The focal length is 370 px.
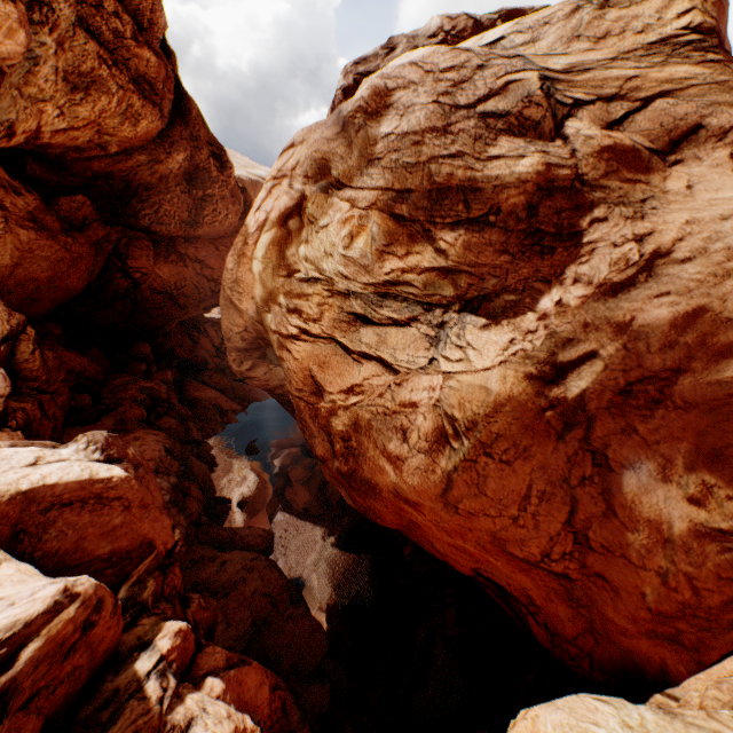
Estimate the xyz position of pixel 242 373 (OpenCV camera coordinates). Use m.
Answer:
(-6.77, 0.41, 19.95)

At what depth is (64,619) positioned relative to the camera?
6.27 meters

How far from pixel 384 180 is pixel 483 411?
381 inches

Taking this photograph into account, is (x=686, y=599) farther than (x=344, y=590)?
No

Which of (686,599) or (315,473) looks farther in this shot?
(315,473)

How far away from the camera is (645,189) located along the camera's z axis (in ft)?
39.5

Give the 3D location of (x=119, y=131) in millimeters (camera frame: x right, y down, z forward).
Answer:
(-14553, -13877, 21609)

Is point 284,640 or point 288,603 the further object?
point 288,603

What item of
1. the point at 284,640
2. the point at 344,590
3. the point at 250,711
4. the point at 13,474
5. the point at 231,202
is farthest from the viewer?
the point at 231,202

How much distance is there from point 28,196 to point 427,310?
2816 centimetres

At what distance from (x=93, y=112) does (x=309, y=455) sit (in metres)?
30.8

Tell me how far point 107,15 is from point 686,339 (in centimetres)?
2934

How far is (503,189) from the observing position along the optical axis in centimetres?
1230

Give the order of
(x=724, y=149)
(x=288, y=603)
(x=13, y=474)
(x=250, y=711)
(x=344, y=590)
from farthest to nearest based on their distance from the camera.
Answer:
(x=344, y=590)
(x=288, y=603)
(x=724, y=149)
(x=250, y=711)
(x=13, y=474)

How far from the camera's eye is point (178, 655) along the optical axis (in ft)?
28.7

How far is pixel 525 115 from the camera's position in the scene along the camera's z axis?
43.3 feet

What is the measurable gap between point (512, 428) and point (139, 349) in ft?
121

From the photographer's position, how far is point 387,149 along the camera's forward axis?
571 inches

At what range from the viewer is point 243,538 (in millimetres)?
26078

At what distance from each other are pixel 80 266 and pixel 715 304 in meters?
35.8

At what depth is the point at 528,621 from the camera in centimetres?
1260

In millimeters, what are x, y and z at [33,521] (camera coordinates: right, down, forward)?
(-7145, 3333, 7871)

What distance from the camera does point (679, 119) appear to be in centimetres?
1286
